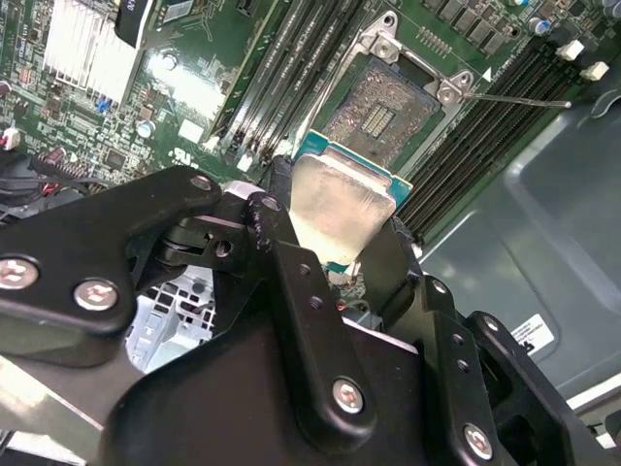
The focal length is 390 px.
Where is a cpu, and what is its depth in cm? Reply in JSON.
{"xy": [340, 199], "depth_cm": 14.4}
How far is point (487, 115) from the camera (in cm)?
23.2
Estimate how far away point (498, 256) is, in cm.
22.7
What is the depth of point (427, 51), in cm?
21.3
